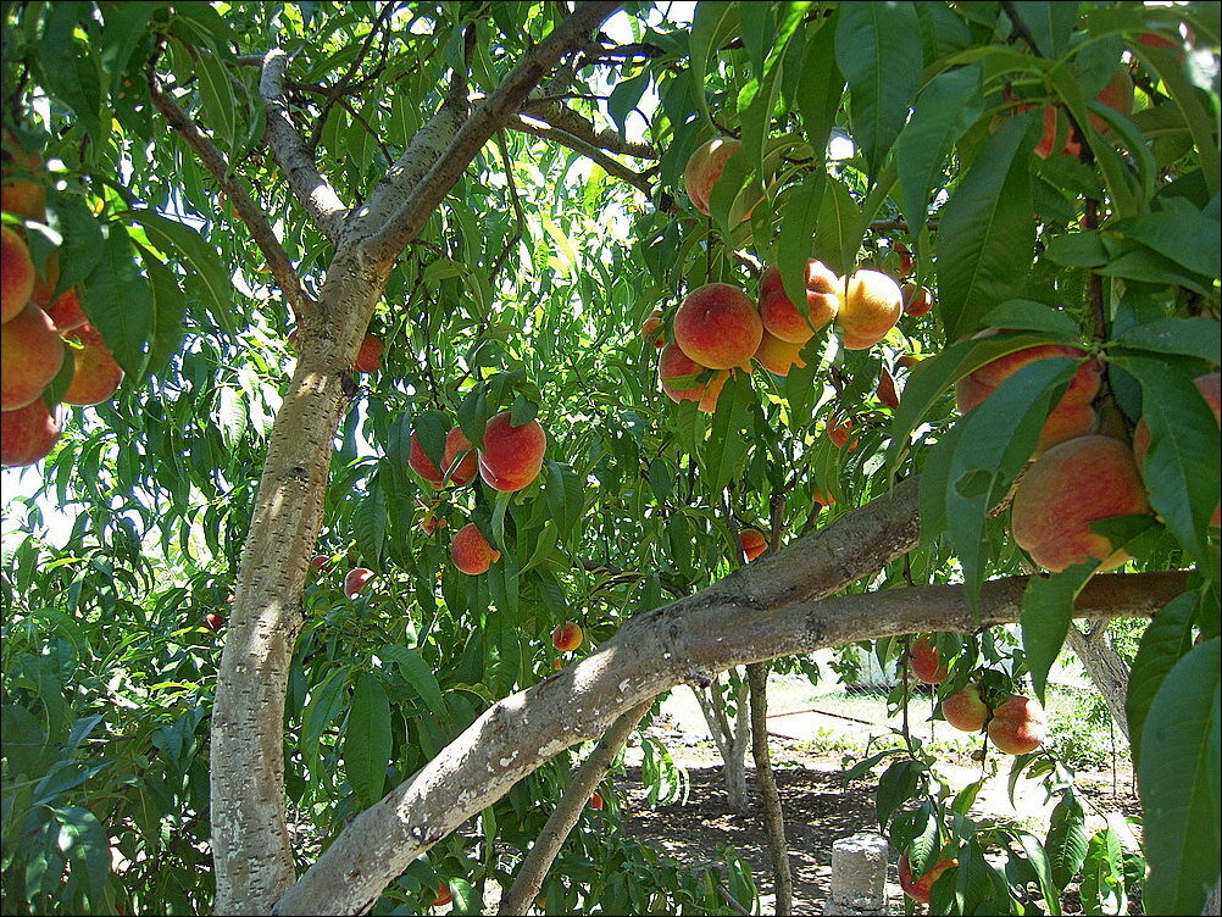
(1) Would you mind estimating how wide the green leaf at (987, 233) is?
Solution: roughly 0.046 m
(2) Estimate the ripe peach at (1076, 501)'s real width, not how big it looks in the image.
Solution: roughly 0.070 m
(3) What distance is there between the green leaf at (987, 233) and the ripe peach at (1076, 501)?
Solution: roughly 0.137 m
